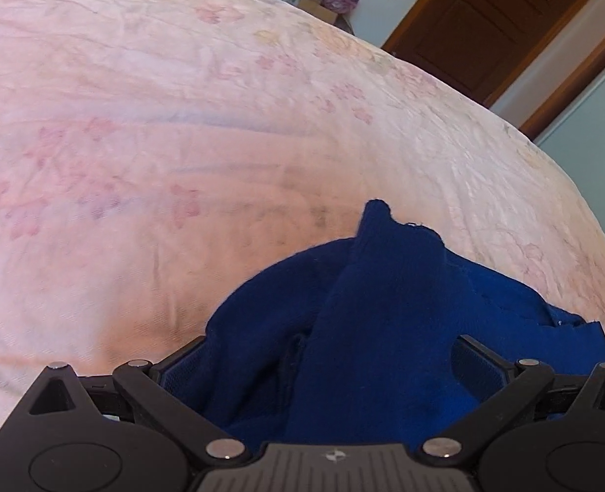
<question>Locate the bed with one point. If it isn't there, say "skip".</question>
<answer>x=141, y=145</answer>
<question>Measure how far the blue garment near x=368, y=318 and the spot at x=294, y=146 are from each other. If it isn't there, say "skip".</question>
<answer>5.5 in.</answer>
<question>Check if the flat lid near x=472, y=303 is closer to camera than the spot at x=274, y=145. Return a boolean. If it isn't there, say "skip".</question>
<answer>skip</answer>
<question>If you measured from the camera, how much farther would the brown wooden door near x=501, y=6 be than the spot at x=380, y=186? If it isn't there, say "skip".</question>
<answer>56.7 in.</answer>
<question>Find the distance between the spot at x=96, y=294 and the spot at x=179, y=157.</question>
<answer>3.7 in.</answer>
